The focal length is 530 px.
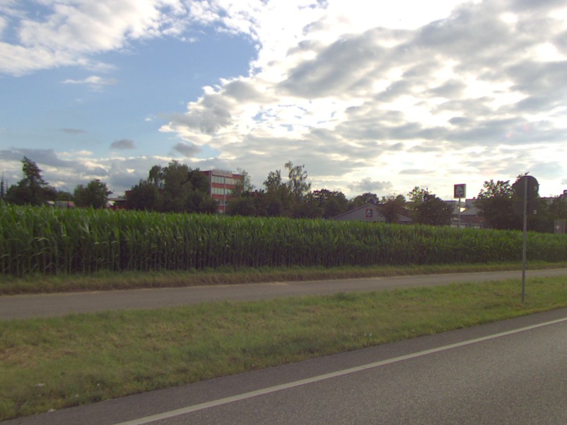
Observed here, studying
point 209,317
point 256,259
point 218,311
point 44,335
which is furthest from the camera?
point 256,259

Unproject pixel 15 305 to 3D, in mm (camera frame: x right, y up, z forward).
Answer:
(-5428, -1810, 10525)

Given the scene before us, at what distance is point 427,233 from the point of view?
25802 mm

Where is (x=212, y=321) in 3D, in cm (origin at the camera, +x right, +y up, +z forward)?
(-129, -192, 951)

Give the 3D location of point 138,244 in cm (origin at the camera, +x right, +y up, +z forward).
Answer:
(-414, -88, 1493)

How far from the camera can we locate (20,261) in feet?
44.5

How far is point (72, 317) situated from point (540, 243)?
3025cm

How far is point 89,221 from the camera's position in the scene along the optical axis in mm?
14966

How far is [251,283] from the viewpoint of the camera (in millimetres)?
16077

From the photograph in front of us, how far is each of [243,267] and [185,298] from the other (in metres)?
4.40

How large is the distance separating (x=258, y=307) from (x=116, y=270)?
601 centimetres

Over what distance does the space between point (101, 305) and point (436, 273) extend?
15.7m

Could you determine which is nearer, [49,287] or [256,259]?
[49,287]

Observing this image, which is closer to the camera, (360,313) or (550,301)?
(360,313)

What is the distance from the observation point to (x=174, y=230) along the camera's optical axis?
54.7 feet

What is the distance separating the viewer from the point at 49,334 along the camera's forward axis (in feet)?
26.5

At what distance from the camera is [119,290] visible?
1310cm

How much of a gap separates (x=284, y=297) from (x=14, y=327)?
6153 millimetres

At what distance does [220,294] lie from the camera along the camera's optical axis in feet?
44.3

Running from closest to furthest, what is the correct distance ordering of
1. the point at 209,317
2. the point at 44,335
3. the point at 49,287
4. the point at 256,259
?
1. the point at 44,335
2. the point at 209,317
3. the point at 49,287
4. the point at 256,259

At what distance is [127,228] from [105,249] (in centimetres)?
116

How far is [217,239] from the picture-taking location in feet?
56.1

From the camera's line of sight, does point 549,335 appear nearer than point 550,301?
Yes
